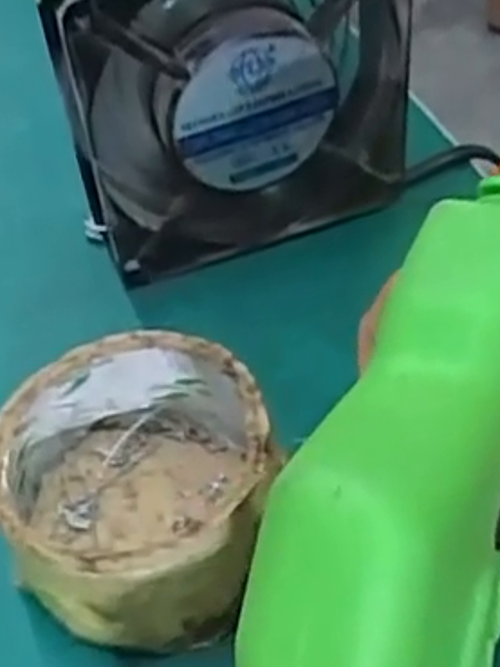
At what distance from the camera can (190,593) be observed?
27.6 centimetres

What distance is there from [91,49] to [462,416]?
8.30 inches

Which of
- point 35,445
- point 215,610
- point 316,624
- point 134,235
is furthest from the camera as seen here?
point 134,235

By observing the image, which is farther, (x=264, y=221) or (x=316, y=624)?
(x=264, y=221)

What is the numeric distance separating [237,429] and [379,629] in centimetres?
18.7

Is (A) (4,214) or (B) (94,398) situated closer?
(B) (94,398)

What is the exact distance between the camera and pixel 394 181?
41.6 centimetres

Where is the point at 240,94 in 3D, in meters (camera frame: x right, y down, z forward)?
(-0.003, -0.081, 0.355)

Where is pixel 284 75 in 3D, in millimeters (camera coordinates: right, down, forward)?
(12, -88, 356)

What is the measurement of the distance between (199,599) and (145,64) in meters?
0.172

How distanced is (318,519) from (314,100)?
24.9 cm

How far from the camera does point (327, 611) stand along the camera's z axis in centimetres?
14.3

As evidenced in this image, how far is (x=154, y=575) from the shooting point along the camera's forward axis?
0.877 ft

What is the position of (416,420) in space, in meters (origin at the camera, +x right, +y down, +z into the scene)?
(0.026, 0.013, 0.157)

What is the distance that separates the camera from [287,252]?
0.412 metres

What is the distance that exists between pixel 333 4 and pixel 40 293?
15.4 cm

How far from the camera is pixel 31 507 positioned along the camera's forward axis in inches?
12.49

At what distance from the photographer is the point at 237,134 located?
0.366 meters

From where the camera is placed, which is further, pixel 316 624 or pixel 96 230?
pixel 96 230

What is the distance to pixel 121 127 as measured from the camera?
37.3 centimetres

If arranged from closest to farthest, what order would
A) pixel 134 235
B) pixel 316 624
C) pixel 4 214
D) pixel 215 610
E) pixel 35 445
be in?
pixel 316 624
pixel 215 610
pixel 35 445
pixel 134 235
pixel 4 214

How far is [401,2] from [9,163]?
0.207 m

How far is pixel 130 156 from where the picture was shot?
0.391m
